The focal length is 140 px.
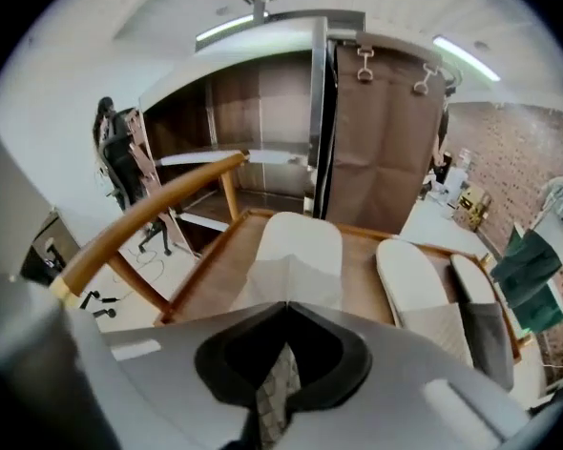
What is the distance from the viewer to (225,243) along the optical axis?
27.9 centimetres

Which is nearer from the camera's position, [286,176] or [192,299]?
[192,299]

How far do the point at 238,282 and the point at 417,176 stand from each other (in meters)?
0.442

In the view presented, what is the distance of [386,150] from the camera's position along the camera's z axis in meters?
0.253

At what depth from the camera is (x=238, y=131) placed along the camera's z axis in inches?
28.84

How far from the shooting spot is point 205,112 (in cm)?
71.0

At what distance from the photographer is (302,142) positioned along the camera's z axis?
2.132 ft

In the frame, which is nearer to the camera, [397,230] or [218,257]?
[218,257]

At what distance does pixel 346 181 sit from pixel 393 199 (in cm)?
13.3

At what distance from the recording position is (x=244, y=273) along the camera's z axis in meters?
0.228

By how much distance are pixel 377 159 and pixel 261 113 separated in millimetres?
639

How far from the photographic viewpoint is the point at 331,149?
0.292 m

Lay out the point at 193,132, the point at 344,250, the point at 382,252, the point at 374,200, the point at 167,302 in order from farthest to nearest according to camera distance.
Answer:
the point at 193,132
the point at 374,200
the point at 344,250
the point at 382,252
the point at 167,302

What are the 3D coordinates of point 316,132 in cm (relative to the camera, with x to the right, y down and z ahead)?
(7.0, -19.2, 26.4)

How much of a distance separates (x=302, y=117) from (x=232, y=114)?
0.405 metres

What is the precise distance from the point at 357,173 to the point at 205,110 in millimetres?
957

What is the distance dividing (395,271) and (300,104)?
29.06 inches

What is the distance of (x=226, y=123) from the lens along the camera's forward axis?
0.730 metres

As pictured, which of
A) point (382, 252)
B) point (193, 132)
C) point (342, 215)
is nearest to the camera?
point (382, 252)

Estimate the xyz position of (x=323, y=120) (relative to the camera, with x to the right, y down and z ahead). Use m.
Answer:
(0.082, -0.215, 0.253)

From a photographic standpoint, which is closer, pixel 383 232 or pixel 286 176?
pixel 383 232

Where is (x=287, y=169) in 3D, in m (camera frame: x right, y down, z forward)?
(0.032, -0.307, 0.763)

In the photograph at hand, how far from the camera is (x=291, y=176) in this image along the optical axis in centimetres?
77.8
